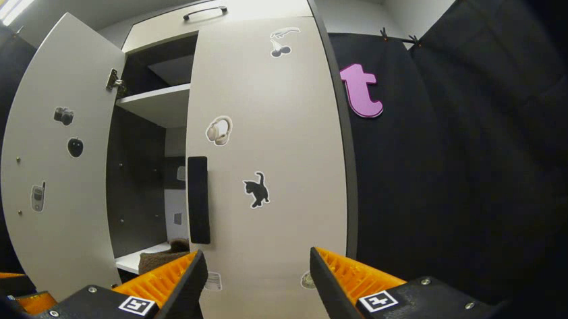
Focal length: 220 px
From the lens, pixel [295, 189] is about 32.5 centimeters away.
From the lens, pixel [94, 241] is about 30.5 centimeters away.
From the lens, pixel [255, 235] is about 31.6 centimeters away.
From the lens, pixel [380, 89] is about 85.1 centimeters away.
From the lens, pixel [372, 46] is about 90.0 centimeters away.
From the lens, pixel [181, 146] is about 69.7 centimeters away.
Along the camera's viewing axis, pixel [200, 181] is 29.4 centimeters out.
